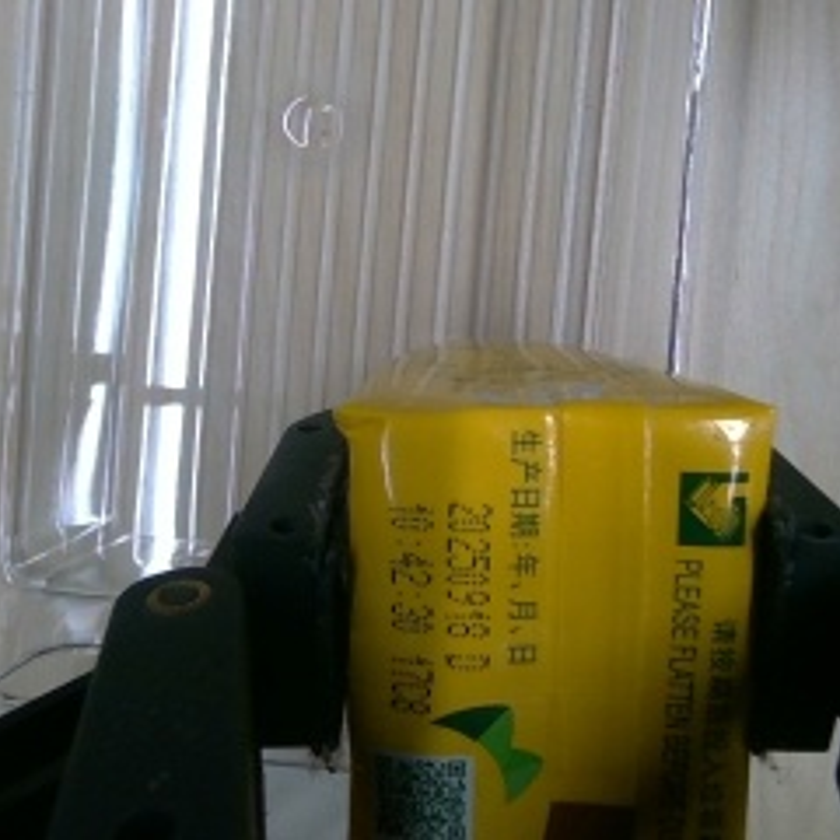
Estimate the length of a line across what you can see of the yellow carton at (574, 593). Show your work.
True size ≈ 3.9 cm
Endpoints: (355, 593), (747, 593)
Size in pixels = 747 - 355 = 392 px
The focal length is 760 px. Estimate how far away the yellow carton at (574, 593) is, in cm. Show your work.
Depth = focal length * true size / size in pixels = 760 * 3.9 / 392 = 7.6 cm
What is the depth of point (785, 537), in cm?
7.4
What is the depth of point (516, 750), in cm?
7.5
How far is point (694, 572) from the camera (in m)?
0.075
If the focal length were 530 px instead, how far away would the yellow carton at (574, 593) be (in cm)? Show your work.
Depth = focal length * true size / size in pixels = 530 * 3.9 / 392 = 5.3 cm
